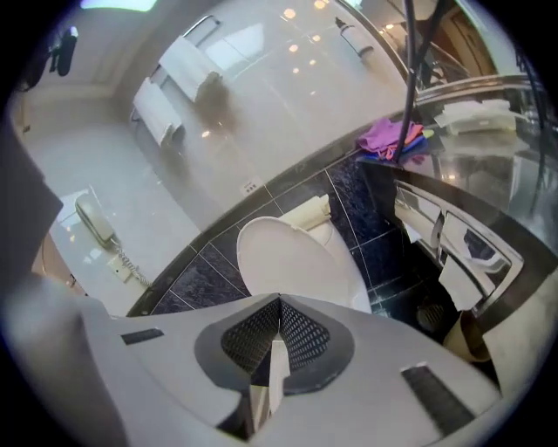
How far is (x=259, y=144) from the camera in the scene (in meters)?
0.425

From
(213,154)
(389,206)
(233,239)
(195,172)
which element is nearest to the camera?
(389,206)

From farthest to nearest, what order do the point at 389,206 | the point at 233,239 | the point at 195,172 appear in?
the point at 233,239 > the point at 195,172 > the point at 389,206

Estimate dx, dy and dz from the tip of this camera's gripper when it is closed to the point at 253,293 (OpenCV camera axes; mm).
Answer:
(-97, 206, 371)

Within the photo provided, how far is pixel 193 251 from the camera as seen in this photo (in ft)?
1.910

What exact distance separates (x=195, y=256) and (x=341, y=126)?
0.830 meters

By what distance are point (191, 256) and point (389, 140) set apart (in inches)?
34.42

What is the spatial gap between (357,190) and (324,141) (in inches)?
8.73

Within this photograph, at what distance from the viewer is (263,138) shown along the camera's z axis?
413mm

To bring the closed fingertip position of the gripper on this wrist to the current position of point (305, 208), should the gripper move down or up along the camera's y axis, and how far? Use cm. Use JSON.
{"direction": "up", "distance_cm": 12.1}

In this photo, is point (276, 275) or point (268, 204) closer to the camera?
point (276, 275)

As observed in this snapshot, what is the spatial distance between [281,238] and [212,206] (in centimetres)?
40.3

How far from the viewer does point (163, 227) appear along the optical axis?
0.493 m

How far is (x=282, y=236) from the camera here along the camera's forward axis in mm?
378

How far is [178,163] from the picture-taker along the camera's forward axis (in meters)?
0.484

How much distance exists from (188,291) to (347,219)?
2.499 feet

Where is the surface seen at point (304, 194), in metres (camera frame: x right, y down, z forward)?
(0.097, -0.130, 0.500)

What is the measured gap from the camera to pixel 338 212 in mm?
519

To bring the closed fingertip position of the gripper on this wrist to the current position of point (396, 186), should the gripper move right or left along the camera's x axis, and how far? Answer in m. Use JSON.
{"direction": "right", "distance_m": 0.301}

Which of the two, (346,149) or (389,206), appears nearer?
(389,206)

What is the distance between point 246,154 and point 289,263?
1.375 ft

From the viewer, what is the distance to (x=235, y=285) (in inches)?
28.42

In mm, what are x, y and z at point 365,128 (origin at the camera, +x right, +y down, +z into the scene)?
(296, -340, 343)

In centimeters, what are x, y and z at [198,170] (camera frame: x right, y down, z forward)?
(-35.7, -24.9, 49.7)

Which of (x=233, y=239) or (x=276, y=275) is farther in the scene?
(x=233, y=239)

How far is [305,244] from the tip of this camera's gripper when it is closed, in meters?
0.269

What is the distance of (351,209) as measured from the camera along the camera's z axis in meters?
0.503
